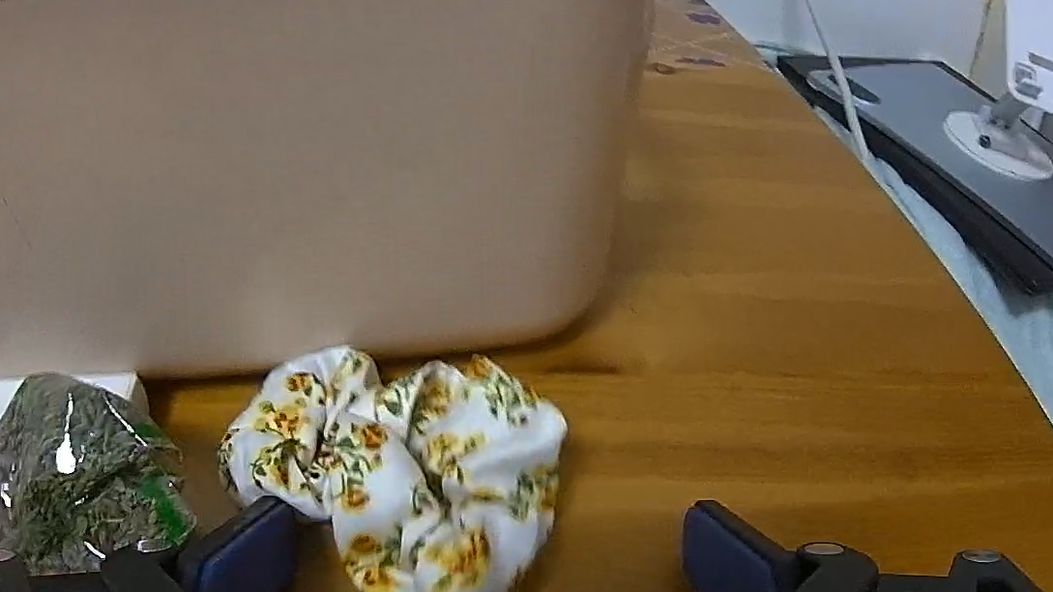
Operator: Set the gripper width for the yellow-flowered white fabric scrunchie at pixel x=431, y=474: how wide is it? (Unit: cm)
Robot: around 5.0 cm
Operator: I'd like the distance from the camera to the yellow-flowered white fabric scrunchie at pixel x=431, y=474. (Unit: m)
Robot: around 0.144 m
